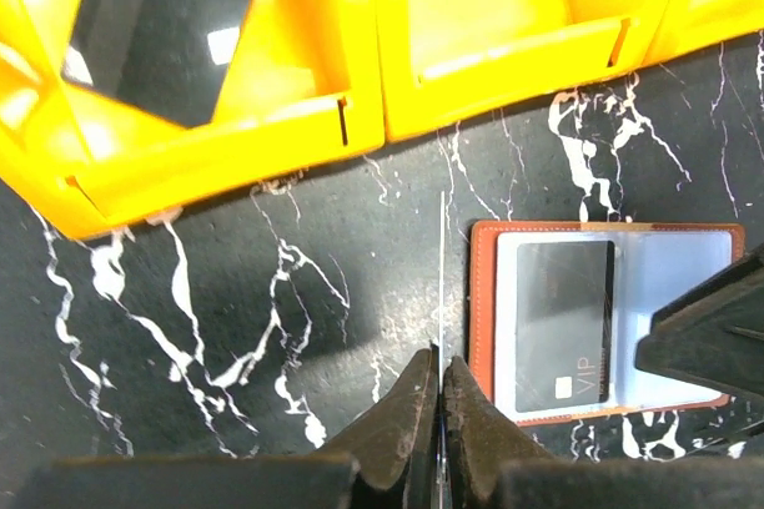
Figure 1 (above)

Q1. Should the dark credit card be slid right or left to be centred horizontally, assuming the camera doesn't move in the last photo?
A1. left

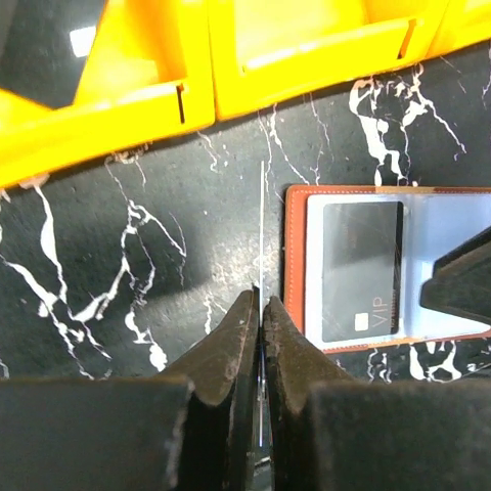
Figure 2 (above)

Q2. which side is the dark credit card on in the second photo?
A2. right

